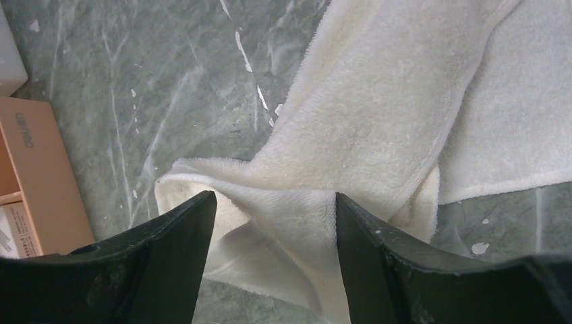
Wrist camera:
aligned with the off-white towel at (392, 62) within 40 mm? no
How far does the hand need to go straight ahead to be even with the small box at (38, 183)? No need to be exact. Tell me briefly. That'd be 53 mm.
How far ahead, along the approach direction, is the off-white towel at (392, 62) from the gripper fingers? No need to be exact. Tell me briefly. 39 mm ahead.
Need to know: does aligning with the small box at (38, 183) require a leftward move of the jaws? yes
